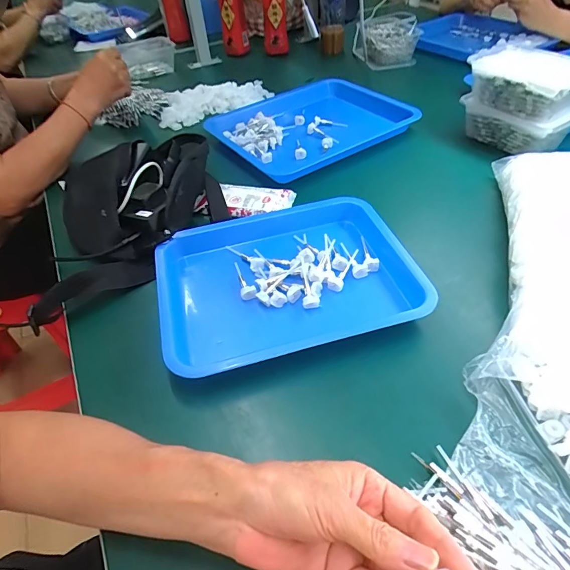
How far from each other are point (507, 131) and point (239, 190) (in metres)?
0.445

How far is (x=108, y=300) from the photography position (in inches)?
18.37

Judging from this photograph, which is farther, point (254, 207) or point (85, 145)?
point (85, 145)

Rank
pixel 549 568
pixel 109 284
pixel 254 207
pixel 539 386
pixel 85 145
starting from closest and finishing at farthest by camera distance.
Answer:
pixel 549 568 → pixel 539 386 → pixel 109 284 → pixel 254 207 → pixel 85 145

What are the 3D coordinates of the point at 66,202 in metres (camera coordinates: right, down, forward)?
(-0.333, -0.126, 0.608)

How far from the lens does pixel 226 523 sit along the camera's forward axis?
9.33 inches

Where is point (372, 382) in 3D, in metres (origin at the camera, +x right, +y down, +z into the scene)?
(0.084, 0.093, 0.383)

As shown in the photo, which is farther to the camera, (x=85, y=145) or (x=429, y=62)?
(x=429, y=62)

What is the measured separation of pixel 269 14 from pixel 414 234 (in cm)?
79.0

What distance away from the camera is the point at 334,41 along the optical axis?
1.060 metres

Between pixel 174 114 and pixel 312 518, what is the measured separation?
0.796m

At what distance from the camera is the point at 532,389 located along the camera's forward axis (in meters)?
0.358

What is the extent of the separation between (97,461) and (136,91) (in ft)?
2.773

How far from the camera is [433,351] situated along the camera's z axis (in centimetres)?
40.2

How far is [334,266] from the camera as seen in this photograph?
479mm

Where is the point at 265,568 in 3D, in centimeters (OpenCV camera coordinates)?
(-1.1, 16.3, 22.9)

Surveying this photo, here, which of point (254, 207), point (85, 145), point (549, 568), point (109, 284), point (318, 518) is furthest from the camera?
point (85, 145)

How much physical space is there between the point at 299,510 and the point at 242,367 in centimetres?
17.7

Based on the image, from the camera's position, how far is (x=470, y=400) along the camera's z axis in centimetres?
35.4

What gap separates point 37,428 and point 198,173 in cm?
39.1

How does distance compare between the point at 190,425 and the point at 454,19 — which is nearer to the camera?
the point at 190,425

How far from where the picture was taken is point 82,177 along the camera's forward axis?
620 millimetres

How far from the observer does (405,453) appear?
329 millimetres
